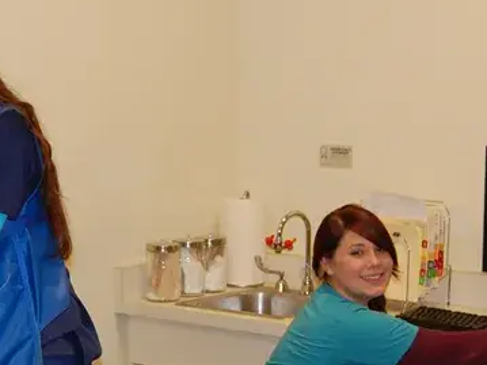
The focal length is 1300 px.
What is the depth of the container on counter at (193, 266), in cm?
377.3
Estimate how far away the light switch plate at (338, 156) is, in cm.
386.7
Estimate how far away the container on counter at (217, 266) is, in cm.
383.6
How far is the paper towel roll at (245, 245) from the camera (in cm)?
387.9
